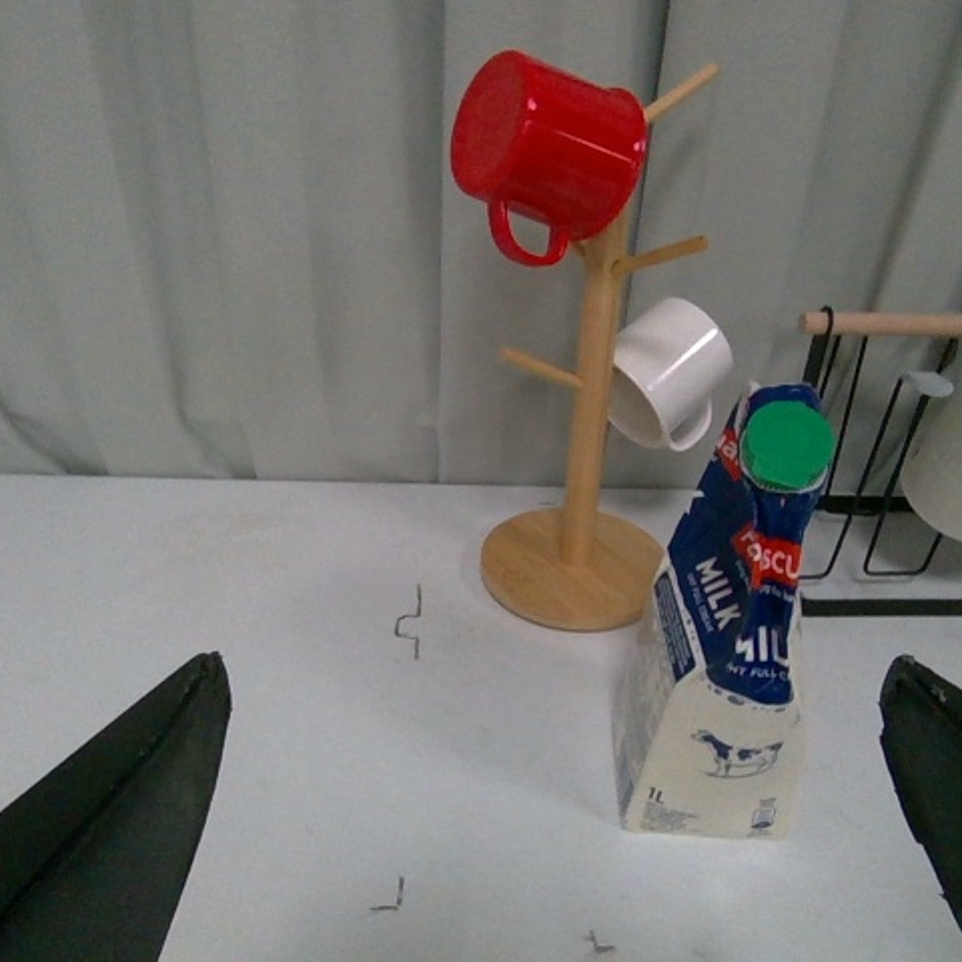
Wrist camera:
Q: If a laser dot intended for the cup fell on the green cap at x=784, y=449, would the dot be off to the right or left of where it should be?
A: right
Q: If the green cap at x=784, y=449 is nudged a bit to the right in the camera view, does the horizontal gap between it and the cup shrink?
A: no
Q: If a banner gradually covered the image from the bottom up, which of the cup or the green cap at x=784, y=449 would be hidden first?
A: the green cap
